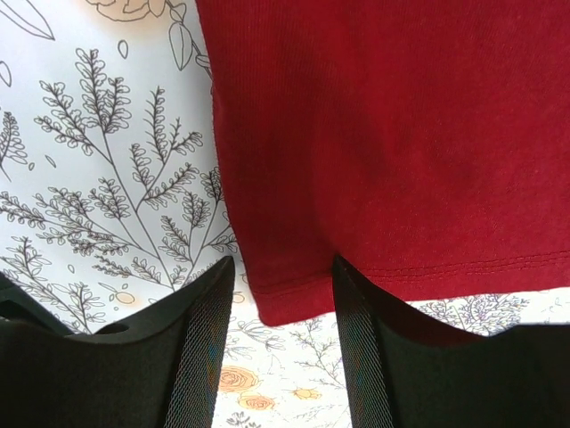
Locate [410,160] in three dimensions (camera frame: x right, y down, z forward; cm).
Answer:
(4.2, -1.9, 11.6)

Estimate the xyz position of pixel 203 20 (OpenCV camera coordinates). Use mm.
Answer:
(-21, -51, 89)

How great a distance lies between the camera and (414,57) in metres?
0.10

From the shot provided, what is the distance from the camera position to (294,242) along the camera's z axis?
0.14m

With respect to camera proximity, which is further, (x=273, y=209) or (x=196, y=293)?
(x=273, y=209)

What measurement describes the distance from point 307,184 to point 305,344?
112 millimetres

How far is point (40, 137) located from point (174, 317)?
8.0 cm

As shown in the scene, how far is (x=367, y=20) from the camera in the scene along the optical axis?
0.09 m

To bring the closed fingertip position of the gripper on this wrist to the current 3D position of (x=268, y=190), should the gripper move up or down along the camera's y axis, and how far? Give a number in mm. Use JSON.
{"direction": "up", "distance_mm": 29}

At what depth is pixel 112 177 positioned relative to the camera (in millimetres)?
123

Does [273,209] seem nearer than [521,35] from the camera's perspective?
No

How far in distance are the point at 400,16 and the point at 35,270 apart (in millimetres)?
175

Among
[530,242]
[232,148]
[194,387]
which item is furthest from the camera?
[530,242]

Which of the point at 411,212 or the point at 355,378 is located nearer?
the point at 355,378

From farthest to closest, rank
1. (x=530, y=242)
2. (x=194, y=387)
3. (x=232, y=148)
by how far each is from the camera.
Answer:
1. (x=530, y=242)
2. (x=232, y=148)
3. (x=194, y=387)

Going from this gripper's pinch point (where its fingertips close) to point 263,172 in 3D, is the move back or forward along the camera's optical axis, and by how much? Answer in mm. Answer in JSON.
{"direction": "back", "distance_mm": 30}

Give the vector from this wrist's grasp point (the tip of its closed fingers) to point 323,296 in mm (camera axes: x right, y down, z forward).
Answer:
(19, 16, 9)

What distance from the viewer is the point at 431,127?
10.9 cm

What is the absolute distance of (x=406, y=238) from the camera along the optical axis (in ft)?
0.46

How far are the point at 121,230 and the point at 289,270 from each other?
7.1 centimetres

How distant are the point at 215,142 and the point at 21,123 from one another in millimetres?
61

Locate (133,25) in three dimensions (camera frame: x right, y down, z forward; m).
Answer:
(-0.040, -0.051, 0.091)

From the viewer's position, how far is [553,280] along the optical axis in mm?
153

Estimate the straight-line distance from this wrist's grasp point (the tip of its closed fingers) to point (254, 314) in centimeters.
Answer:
4.4

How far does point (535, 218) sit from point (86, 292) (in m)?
0.20

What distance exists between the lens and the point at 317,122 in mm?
109

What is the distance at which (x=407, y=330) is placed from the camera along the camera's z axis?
0.07 meters
